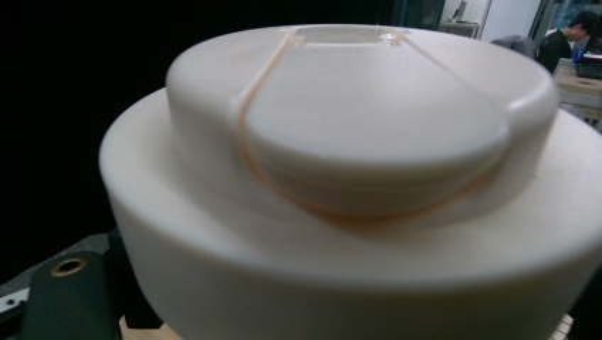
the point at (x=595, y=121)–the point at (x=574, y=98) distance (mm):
113
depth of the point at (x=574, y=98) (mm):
1162
